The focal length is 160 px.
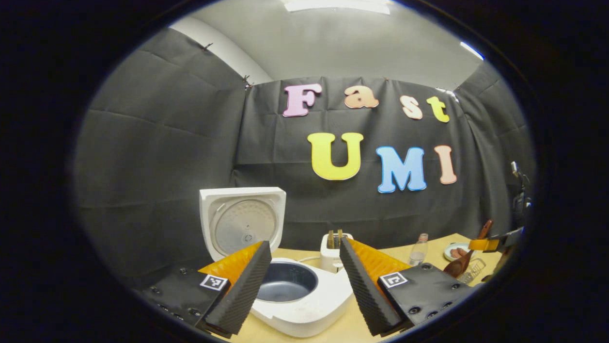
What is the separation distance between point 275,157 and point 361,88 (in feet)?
2.905

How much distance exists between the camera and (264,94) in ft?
3.763

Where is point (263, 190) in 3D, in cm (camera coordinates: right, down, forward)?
(-11.4, 6.0, 41.9)

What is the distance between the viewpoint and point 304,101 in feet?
3.516

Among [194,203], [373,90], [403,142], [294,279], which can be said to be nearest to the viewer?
[294,279]

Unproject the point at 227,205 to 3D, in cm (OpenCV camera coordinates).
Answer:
(-18.2, 9.1, 32.7)

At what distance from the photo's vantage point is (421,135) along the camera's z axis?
81.2 centimetres

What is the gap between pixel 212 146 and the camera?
853 millimetres

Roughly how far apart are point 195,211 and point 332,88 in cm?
134.2

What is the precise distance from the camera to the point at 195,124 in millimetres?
713

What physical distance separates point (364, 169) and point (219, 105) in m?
1.097

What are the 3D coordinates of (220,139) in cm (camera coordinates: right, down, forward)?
(-57.0, -24.4, 91.7)

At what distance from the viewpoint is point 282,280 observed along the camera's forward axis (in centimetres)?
40.7

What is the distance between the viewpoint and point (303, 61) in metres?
2.066

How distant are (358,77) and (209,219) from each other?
1395 mm

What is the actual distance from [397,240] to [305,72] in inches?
122.87

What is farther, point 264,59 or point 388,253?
point 264,59

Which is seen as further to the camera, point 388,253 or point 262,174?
point 262,174

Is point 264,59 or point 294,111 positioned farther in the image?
point 264,59

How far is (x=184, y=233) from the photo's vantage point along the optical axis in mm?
562

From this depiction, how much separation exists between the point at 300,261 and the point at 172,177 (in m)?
0.818

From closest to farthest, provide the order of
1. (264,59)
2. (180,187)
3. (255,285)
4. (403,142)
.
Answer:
(255,285), (180,187), (403,142), (264,59)

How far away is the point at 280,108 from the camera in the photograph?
108.8cm
